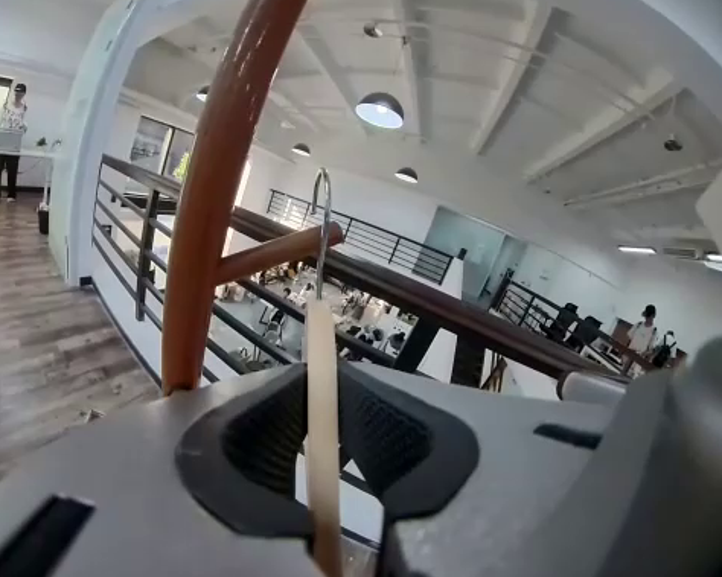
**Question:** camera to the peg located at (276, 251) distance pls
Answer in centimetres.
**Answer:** The depth is 14.0 centimetres.

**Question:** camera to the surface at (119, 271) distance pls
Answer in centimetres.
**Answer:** The depth is 110.1 centimetres.

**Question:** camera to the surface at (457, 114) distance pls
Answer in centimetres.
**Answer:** The depth is 377.7 centimetres.

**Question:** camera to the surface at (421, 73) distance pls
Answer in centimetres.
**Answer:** The depth is 285.8 centimetres.

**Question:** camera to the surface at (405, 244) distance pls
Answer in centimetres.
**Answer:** The depth is 606.3 centimetres.

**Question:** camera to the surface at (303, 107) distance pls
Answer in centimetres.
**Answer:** The depth is 434.4 centimetres.

